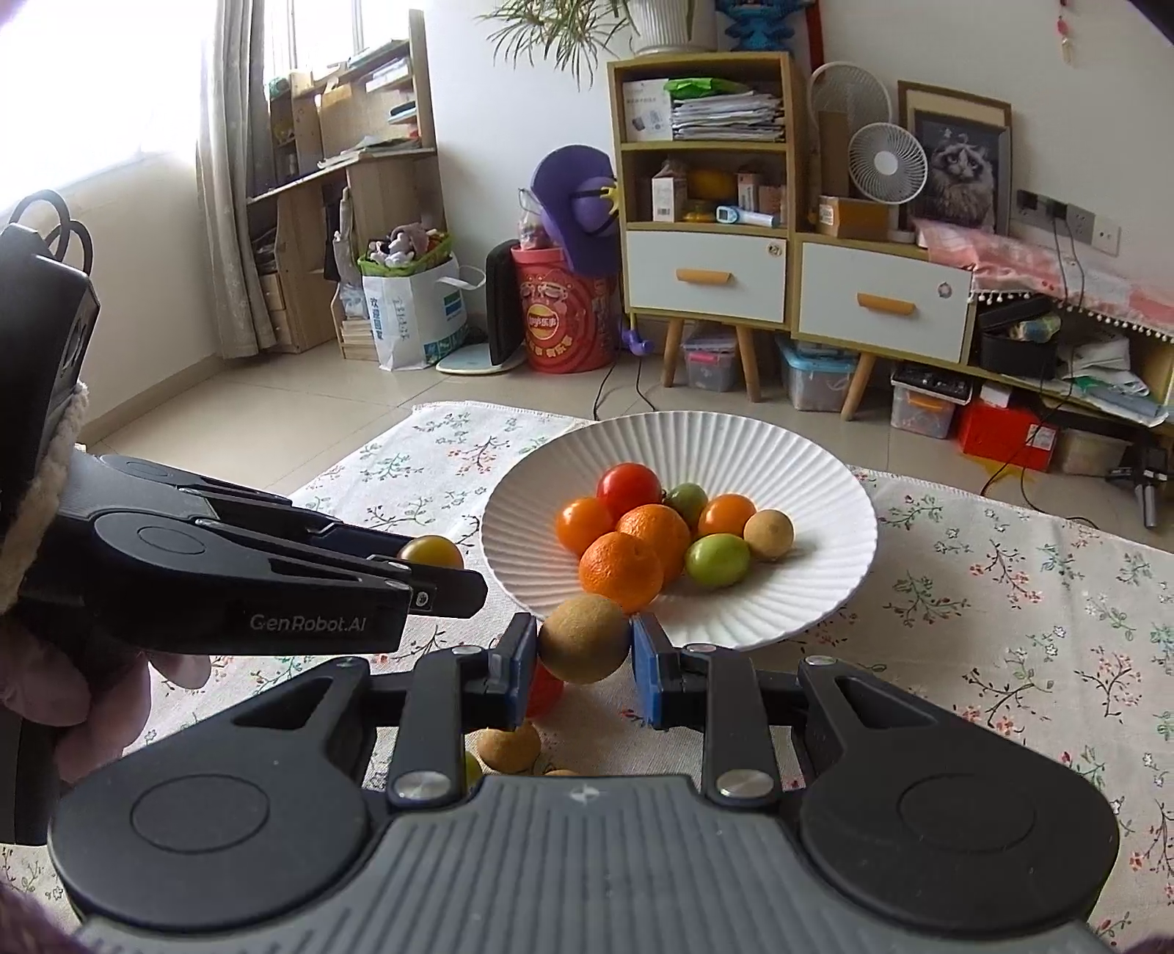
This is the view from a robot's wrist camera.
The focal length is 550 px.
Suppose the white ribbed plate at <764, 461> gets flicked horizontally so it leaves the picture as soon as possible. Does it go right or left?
right
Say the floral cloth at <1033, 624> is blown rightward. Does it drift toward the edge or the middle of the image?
the edge
